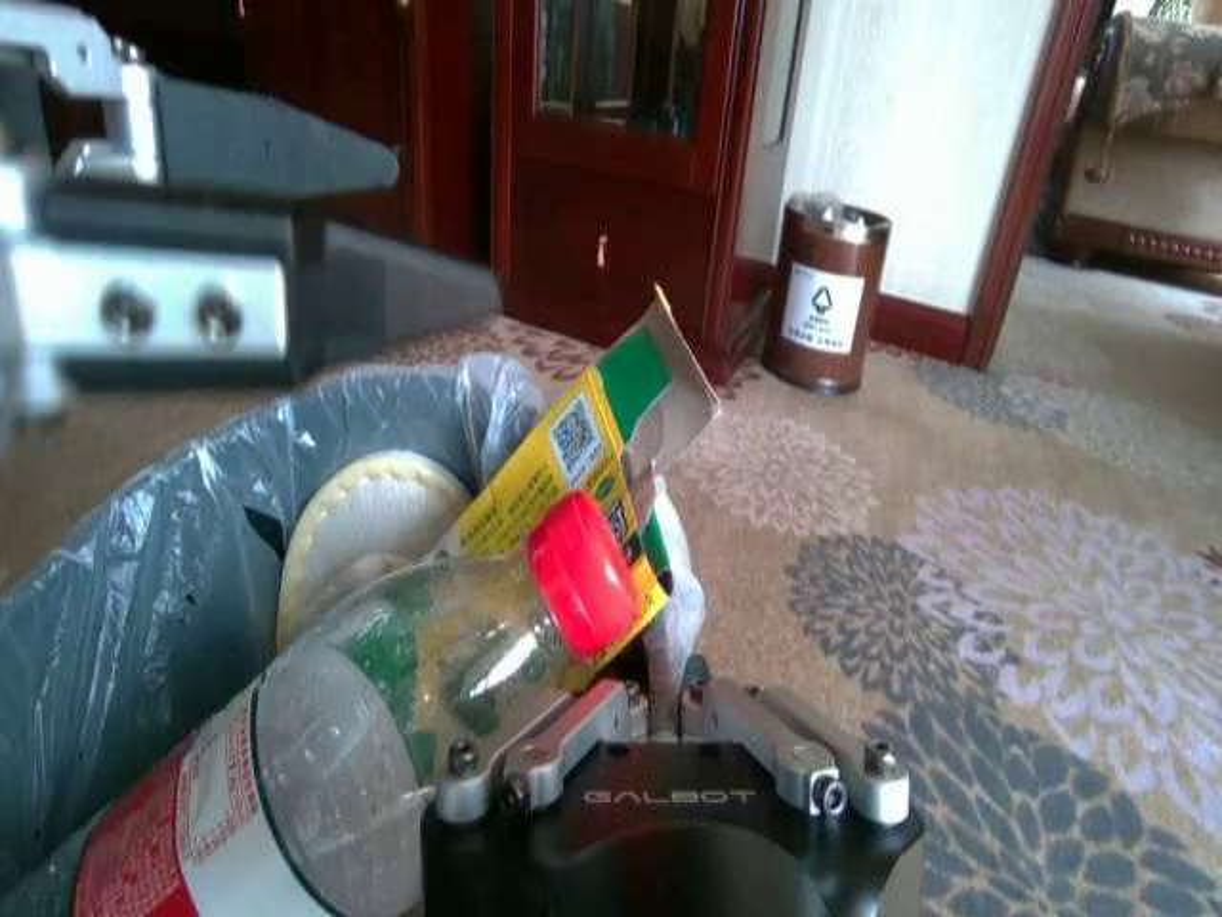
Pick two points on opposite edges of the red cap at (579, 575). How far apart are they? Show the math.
Actual size ≈ 2.2 cm
Endpoints: (541, 594), (624, 554)
Size in the image = √((624 - 541)² + (594 - 554)²) = 92 px
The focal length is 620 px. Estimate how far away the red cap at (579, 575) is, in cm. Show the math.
Distance = focal length · actual size / size in the image = 620 · 2.2 / 92 = 14.8 cm
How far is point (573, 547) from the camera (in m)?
0.15
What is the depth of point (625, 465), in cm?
19.0
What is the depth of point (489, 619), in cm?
16.0
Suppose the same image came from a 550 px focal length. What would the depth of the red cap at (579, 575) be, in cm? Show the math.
Distance = focal length · actual size / size in the image = 550 · 2.2 / 92 = 13.2 cm
